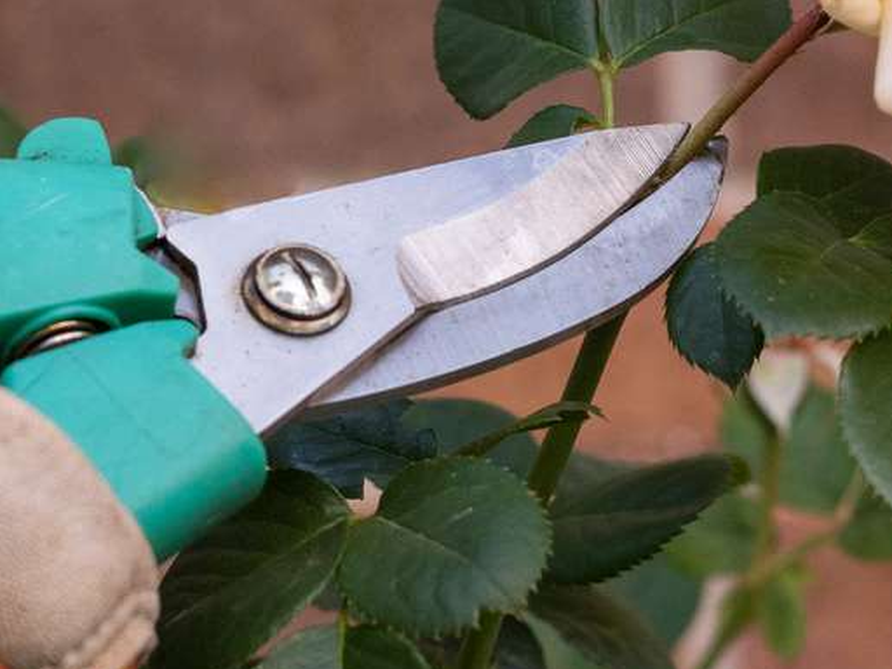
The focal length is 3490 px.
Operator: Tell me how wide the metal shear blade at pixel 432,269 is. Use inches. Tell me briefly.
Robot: Best guess: 1 in.
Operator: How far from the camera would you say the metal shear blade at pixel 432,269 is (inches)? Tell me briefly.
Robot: Maybe 18 in.
